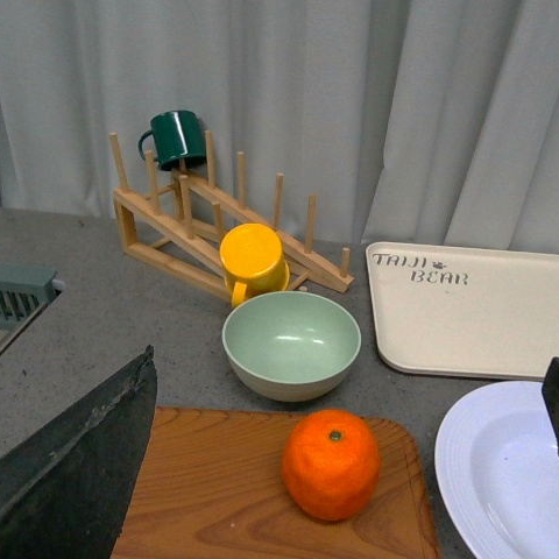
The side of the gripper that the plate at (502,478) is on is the right.
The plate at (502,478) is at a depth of 396 mm.
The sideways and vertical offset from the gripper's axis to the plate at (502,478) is 161 mm to the right and 273 mm down.
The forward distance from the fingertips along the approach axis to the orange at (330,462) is 138 mm.
